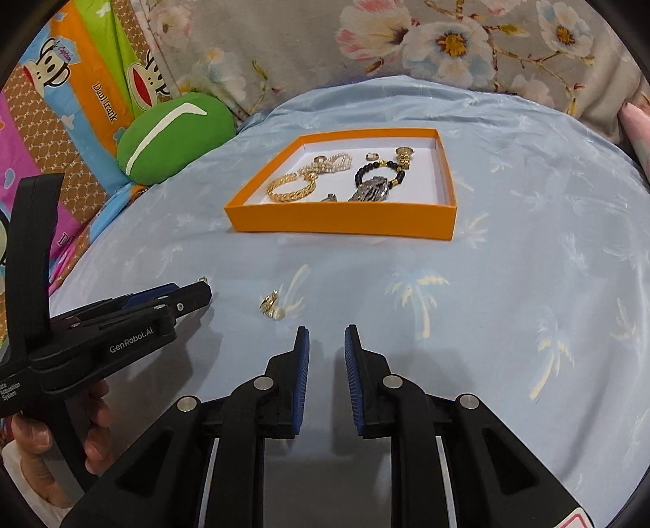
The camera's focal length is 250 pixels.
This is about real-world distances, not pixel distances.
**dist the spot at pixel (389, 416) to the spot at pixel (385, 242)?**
0.145 m

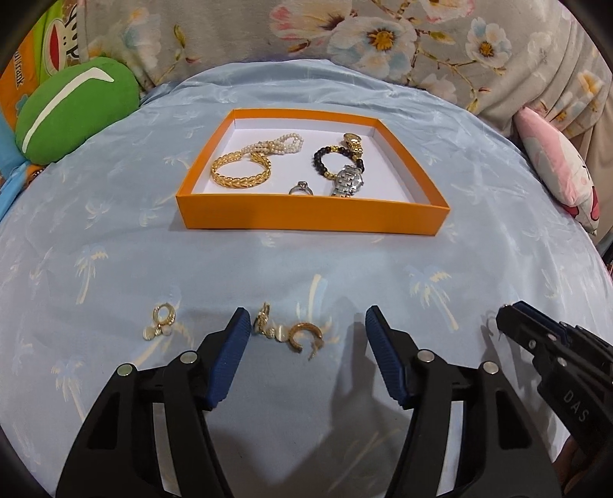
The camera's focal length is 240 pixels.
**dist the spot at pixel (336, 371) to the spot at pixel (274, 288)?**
0.061 m

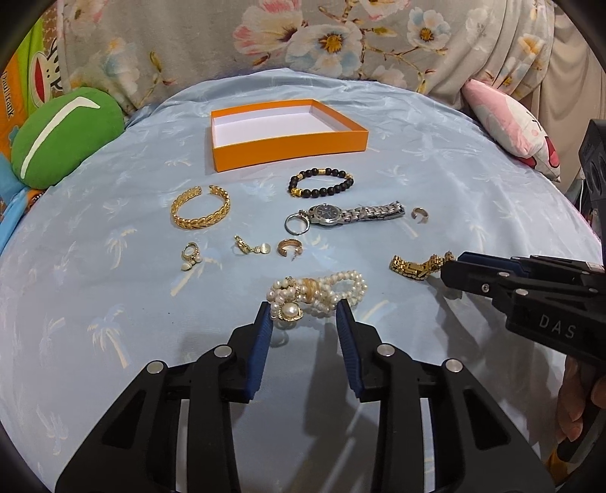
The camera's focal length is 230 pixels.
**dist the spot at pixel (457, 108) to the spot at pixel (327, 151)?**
0.702 m

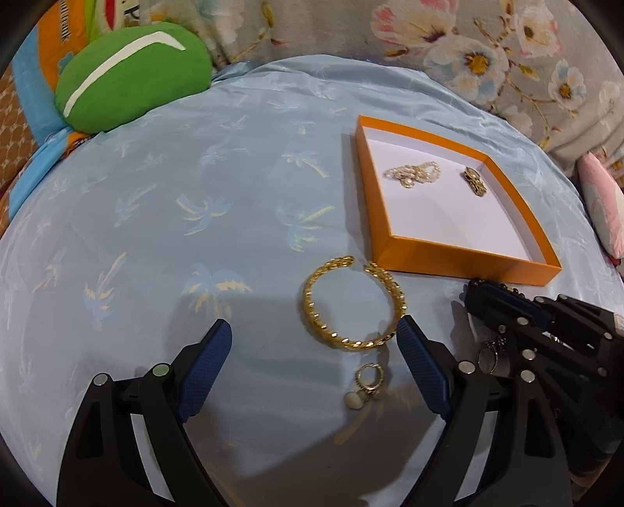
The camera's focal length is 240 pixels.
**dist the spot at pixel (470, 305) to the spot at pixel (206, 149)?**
0.285 m

